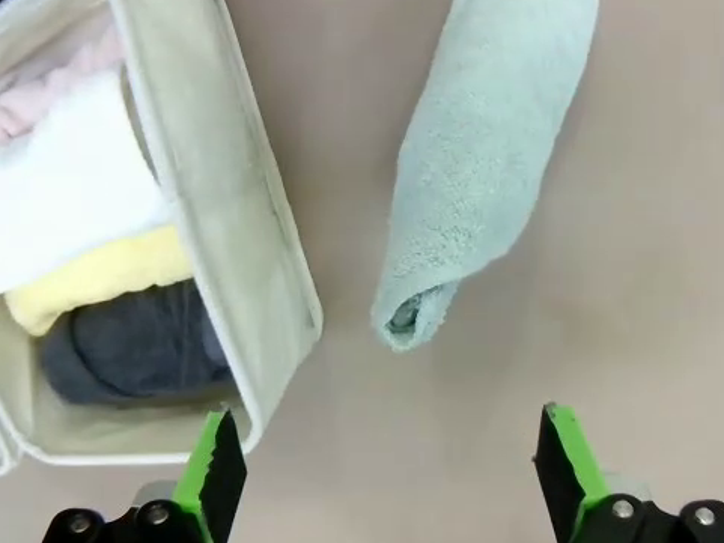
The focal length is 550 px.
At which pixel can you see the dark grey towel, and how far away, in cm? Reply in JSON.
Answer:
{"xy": [131, 346], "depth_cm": 35.3}

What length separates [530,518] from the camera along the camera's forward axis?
44.8 centimetres

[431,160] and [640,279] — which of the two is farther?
[640,279]

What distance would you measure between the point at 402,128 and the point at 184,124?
0.496 feet

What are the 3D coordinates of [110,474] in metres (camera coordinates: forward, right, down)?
(0.512, -0.270, 0.216)

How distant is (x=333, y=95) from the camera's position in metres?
0.351

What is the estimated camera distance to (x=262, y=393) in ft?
0.936

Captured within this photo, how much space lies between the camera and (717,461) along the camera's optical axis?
0.404 m

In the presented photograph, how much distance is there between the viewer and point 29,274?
0.299 meters

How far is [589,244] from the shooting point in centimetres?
35.9

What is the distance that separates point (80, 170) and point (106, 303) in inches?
5.48

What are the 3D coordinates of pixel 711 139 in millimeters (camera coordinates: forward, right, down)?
(319, 244, -93)

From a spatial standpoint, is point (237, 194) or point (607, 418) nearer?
point (237, 194)

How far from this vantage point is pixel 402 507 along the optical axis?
0.462m

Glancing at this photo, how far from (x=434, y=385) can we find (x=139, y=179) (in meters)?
0.268

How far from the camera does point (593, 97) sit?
32.4 cm

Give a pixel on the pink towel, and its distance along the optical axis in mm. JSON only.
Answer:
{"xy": [26, 98], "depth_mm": 301}

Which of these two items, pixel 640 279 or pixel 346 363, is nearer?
pixel 640 279

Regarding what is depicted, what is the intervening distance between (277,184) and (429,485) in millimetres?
284
